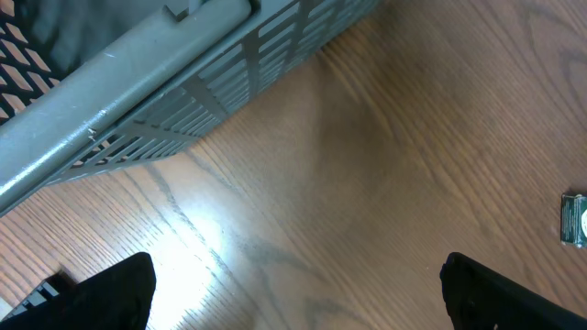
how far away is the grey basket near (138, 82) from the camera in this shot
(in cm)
about 11.0 cm
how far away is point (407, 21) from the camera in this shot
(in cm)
about 37.4 cm
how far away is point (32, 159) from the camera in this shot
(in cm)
about 10.6 cm
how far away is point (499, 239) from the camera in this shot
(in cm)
about 37.8 cm
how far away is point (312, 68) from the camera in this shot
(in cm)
about 36.2 cm
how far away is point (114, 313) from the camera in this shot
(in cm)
about 8.2 cm
